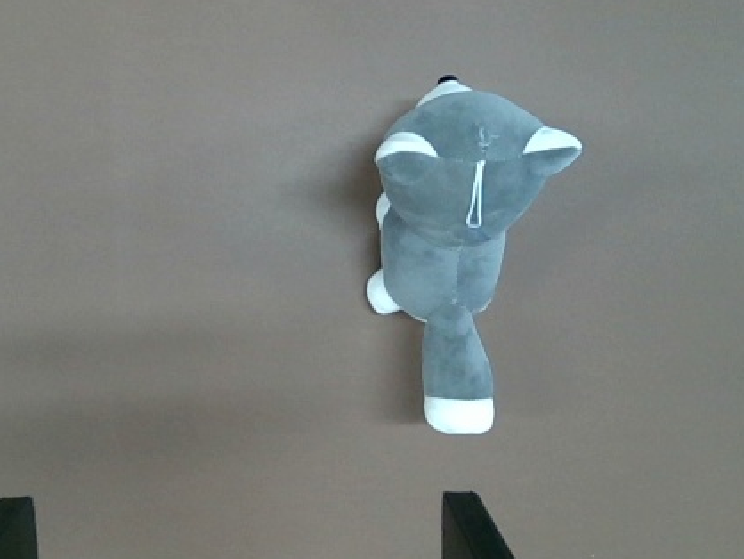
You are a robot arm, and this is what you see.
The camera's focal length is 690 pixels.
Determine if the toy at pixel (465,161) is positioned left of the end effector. no
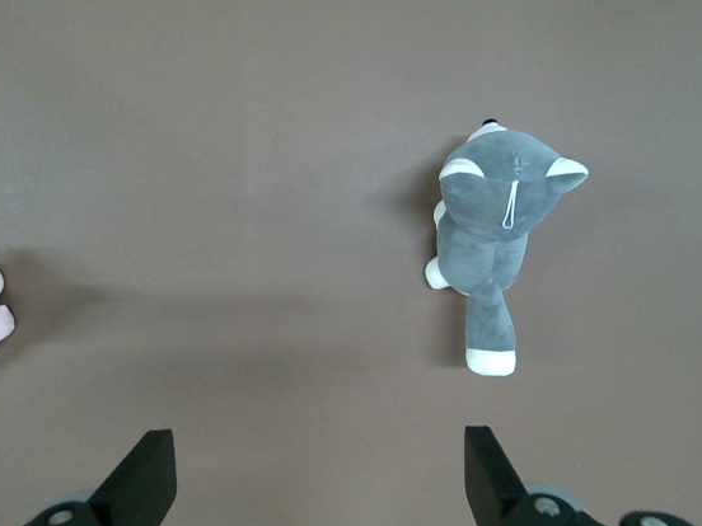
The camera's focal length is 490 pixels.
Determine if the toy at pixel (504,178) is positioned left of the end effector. no
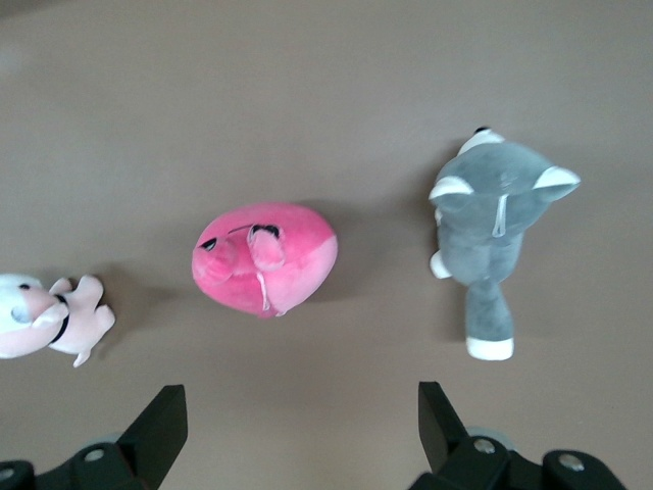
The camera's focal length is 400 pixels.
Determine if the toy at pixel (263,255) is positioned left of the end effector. yes
